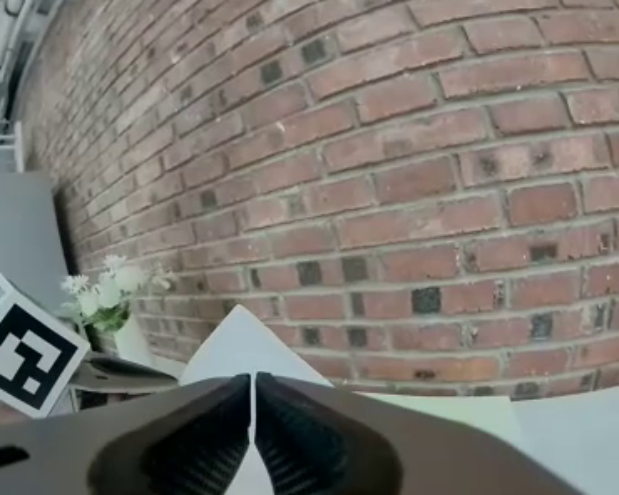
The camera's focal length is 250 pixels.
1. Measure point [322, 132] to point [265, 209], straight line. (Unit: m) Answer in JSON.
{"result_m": 0.159}
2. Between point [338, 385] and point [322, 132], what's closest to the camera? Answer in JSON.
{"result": "point [322, 132]"}
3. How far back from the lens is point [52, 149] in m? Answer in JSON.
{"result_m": 0.734}
